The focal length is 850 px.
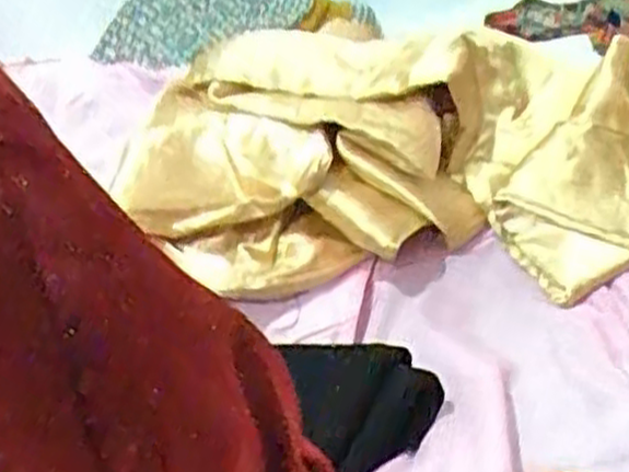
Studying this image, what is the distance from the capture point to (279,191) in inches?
32.95

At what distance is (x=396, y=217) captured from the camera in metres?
0.804

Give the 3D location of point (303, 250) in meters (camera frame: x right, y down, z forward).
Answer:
(-0.010, 0.014, 0.866)

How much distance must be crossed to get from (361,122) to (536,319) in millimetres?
247

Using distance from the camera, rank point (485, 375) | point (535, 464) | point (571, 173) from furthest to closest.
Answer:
point (571, 173) → point (485, 375) → point (535, 464)

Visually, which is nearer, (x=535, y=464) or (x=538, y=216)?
(x=535, y=464)

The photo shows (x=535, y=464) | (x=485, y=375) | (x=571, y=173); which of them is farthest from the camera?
(x=571, y=173)

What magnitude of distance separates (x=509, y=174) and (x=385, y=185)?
0.129 metres

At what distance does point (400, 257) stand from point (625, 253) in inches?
8.75

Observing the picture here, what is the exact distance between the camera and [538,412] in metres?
0.692

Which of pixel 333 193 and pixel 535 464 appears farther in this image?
pixel 333 193

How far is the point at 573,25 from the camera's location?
5.020 feet

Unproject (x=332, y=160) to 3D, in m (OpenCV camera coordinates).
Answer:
(0.018, -0.074, 0.859)

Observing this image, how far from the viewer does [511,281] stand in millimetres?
833

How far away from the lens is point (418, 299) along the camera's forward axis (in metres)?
0.822

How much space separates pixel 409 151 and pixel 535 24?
0.846 meters

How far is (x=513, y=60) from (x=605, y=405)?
37.8cm

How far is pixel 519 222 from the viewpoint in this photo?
2.781 feet

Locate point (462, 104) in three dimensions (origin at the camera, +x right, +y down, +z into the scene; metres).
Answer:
(0.160, -0.144, 0.929)

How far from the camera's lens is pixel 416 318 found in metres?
0.806

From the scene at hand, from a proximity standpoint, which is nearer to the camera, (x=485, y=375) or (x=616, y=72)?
(x=485, y=375)

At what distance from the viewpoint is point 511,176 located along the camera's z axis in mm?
840

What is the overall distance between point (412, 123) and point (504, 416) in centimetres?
28.1
